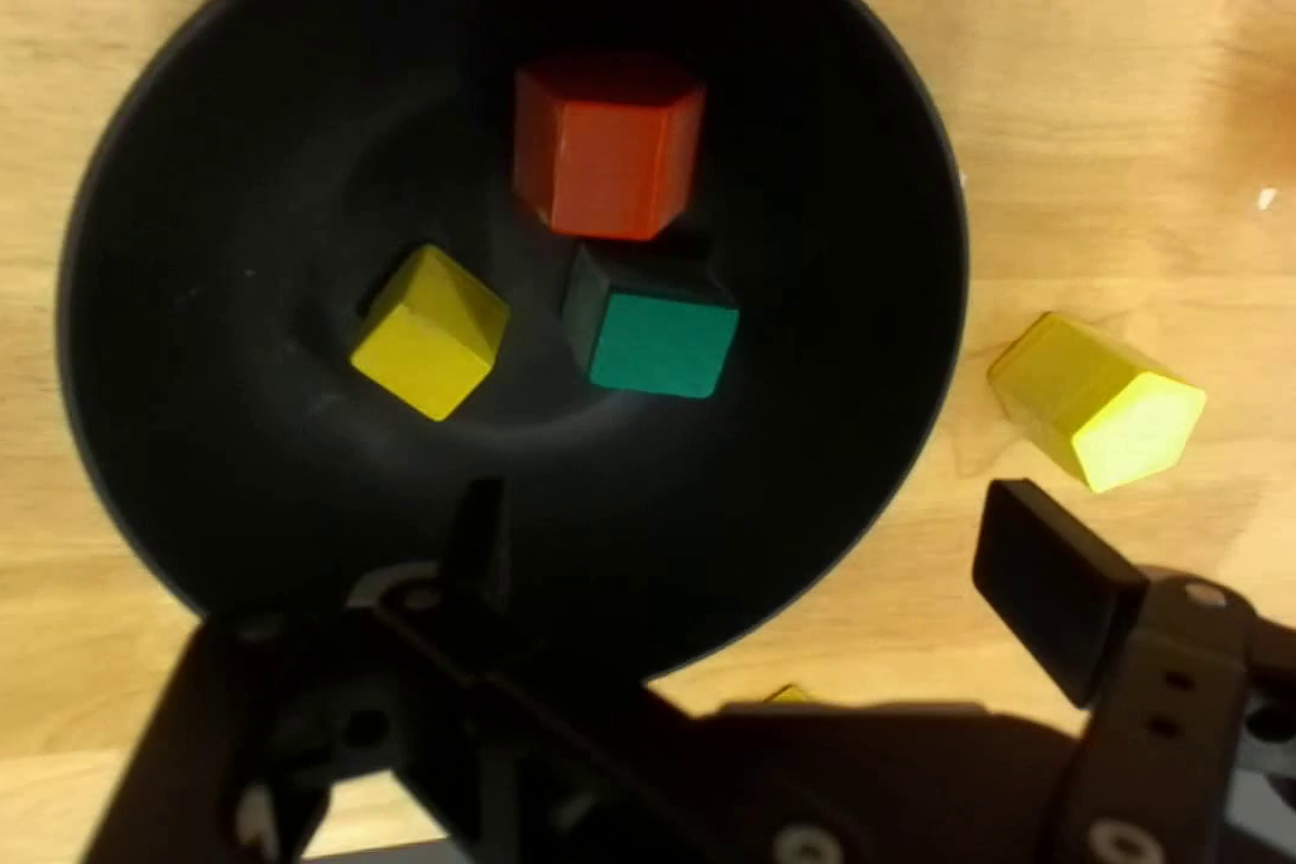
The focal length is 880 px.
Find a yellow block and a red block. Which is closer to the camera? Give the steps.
Yellow block: at (432, 341), depth ≈ 19.7 cm
Red block: at (607, 155), depth ≈ 17.2 cm
Comparison: 17.2 < 19.7
Closer to the camera: red block
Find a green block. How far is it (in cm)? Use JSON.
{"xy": [661, 341], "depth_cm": 20.0}
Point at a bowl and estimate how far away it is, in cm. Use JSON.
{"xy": [207, 301], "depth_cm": 18.0}
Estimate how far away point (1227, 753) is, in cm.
8.3
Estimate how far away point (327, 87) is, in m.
0.18
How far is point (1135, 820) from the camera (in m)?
0.07
